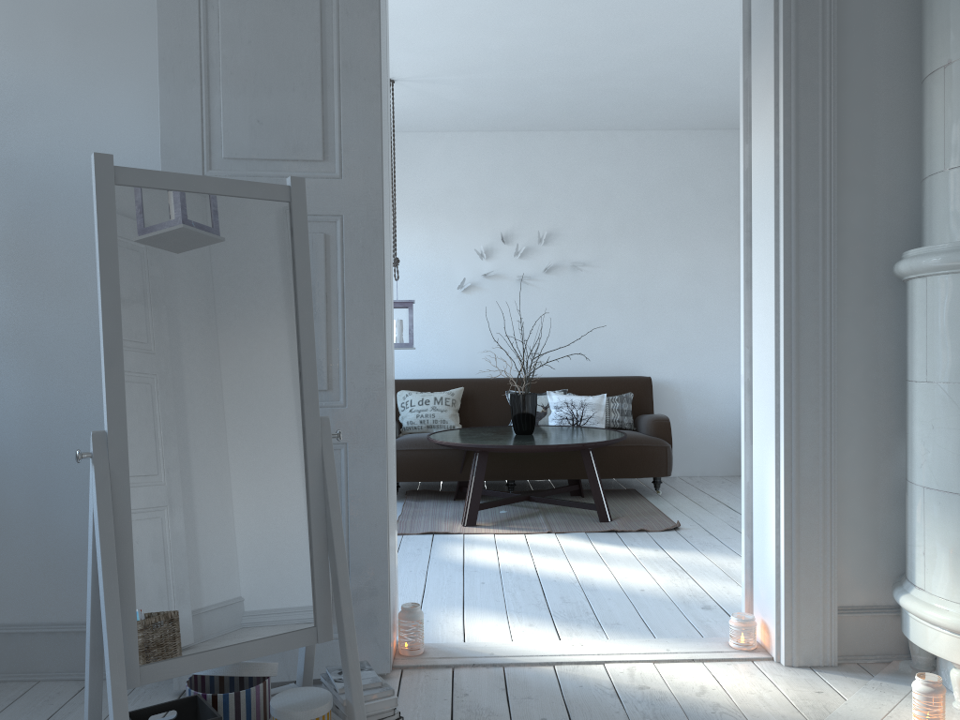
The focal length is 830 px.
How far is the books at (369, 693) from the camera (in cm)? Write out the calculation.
Endpoints: (322, 685), (395, 692)
Actual size: about 18.4 cm
Size in pixels = sqrt((395 - 322)^2 + (692 - 685)^2) = 73 px
Distance = focal length * actual size / size in pixels = 830 * 18.4 / 73 = 209.2 cm
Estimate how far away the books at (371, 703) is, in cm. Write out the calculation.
Endpoints: (332, 708), (397, 697)
Actual size: about 16.6 cm
Size in pixels = sqrt((397 - 332)^2 + (708 - 697)^2) = 66 px
Distance = focal length * actual size / size in pixels = 830 * 16.6 / 66 = 208.8 cm
